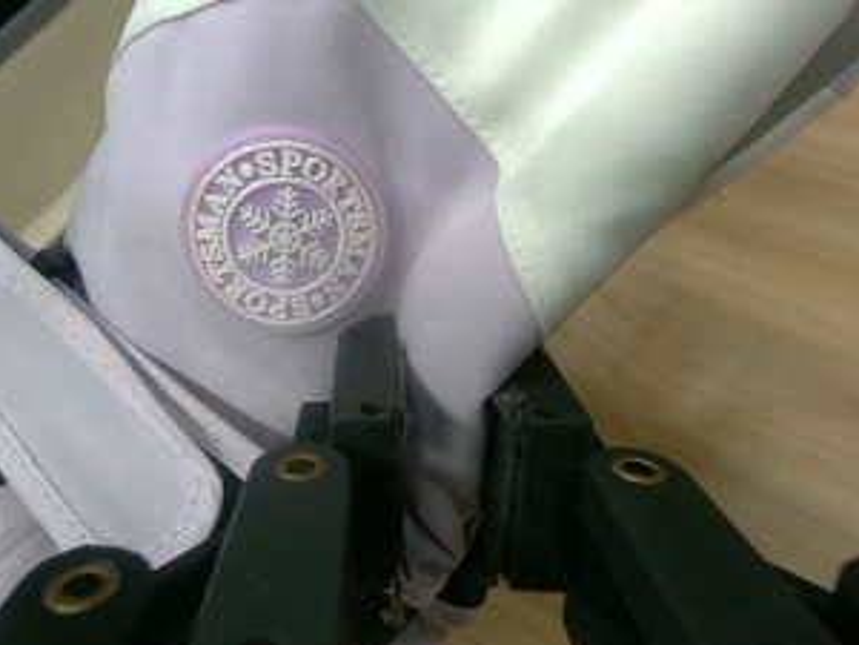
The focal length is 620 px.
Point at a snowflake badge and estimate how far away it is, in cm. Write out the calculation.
Position in the image: (282, 204)
Edge pixels: (187, 232), (376, 232)
Apparent size = 376 - 187 = 189 px
Actual size ~ 2.6 cm
Distance from the camera = focal length * actual size / apparent size = 620 * 2.6 / 189 = 8.5 cm
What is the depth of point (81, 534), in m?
0.08
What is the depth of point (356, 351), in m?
0.09
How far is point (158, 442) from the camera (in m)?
0.08
